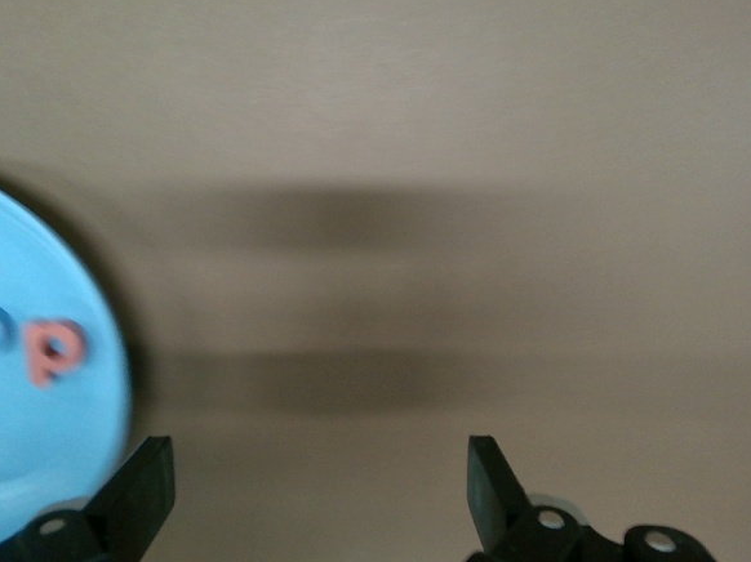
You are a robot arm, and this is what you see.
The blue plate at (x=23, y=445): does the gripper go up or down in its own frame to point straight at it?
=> down
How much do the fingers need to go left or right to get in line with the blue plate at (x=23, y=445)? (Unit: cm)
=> 15.2 cm to the left
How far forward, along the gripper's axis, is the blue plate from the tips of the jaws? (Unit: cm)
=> approximately 7.6 cm
